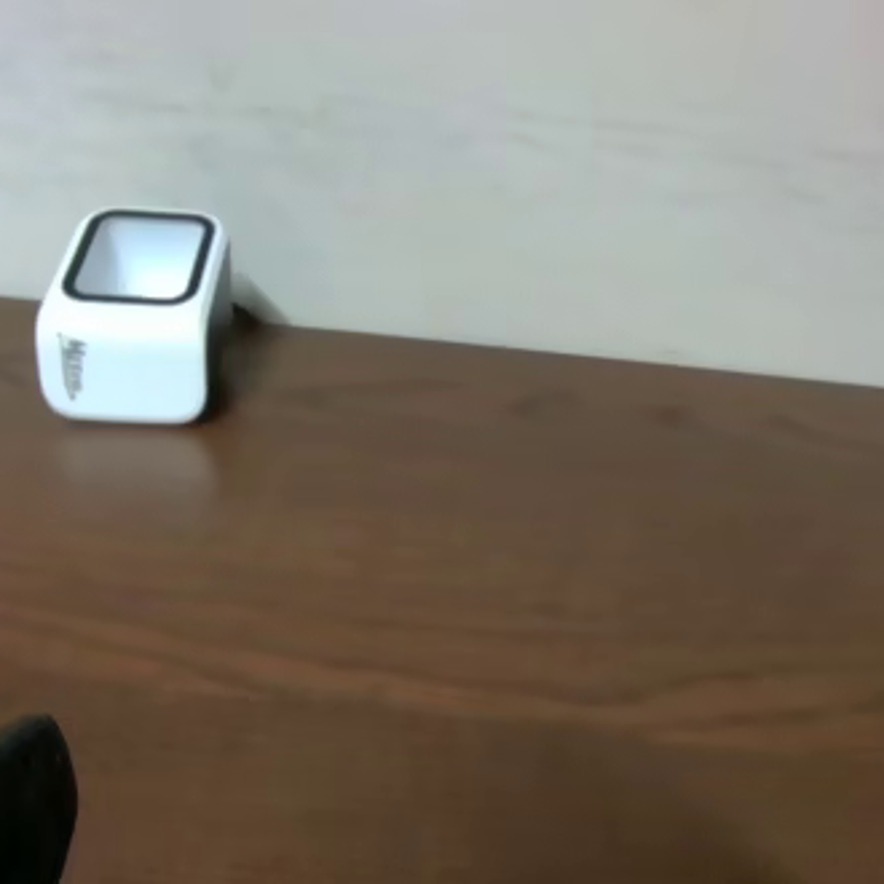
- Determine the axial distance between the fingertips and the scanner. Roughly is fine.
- roughly 15 in
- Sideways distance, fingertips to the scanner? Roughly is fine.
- left: 8 in
